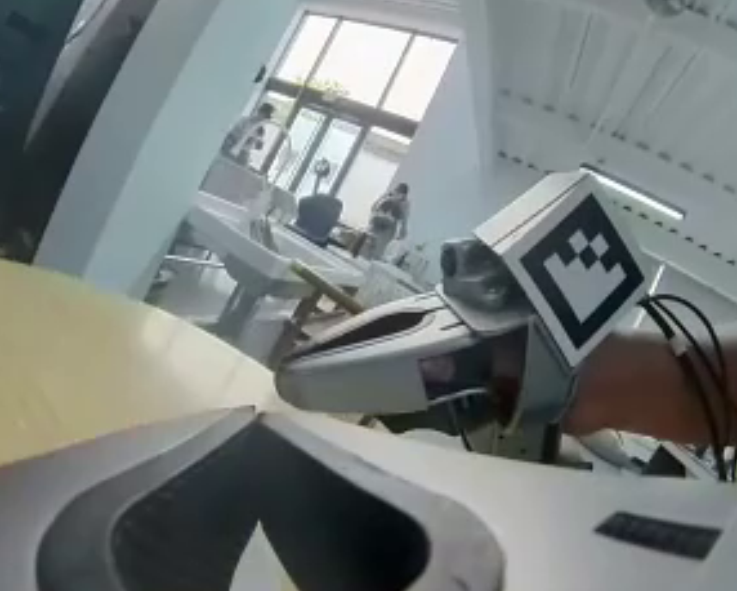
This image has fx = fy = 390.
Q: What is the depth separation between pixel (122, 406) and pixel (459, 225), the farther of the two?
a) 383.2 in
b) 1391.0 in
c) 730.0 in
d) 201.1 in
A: d) 201.1 in
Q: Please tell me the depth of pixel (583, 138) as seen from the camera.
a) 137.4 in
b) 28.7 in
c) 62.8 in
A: a) 137.4 in
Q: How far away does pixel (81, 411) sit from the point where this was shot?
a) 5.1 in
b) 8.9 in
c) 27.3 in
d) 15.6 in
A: b) 8.9 in
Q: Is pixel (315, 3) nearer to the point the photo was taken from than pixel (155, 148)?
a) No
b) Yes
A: a) No
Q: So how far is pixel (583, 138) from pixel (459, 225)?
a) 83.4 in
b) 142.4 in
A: a) 83.4 in
